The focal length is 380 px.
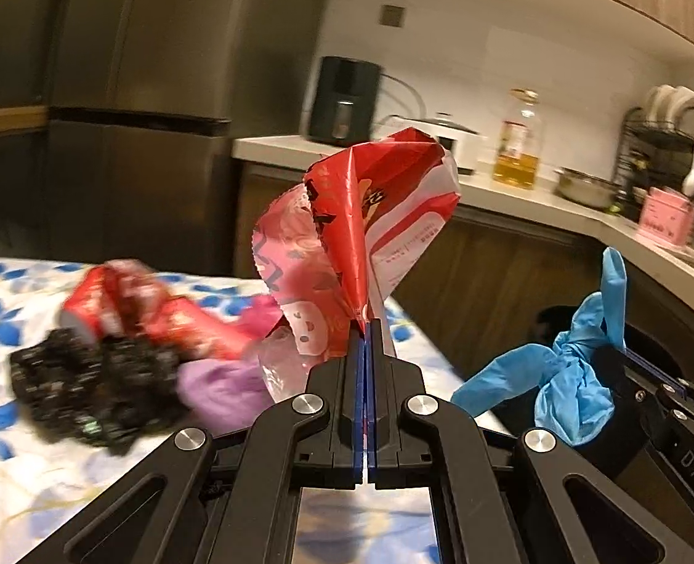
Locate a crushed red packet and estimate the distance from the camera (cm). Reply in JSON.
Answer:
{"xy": [137, 310], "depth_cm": 27.7}

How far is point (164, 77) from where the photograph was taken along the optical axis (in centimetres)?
73.1

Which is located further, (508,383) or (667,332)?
(667,332)

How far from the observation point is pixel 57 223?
0.966 metres

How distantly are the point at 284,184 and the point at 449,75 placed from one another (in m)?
0.807

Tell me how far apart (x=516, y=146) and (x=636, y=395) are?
1148 millimetres

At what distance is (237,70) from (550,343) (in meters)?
0.867

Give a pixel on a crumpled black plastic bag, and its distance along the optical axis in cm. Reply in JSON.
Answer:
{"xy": [93, 390], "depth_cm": 24.0}

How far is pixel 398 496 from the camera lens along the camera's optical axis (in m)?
0.250

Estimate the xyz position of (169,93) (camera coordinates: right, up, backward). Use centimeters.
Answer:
(-43.5, 43.8, -74.5)

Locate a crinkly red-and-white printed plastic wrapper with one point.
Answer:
[371,217]

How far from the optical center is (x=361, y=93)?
1108 mm

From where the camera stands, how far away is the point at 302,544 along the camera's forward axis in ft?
0.658

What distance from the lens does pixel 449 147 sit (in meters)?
1.035

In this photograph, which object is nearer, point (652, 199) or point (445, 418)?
point (445, 418)

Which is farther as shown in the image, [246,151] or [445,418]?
[246,151]

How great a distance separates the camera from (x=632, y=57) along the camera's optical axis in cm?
100.9

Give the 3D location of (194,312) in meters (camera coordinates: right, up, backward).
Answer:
(-0.134, -0.029, -0.312)

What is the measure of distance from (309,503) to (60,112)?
123.7 centimetres

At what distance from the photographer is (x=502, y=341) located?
99.4 cm
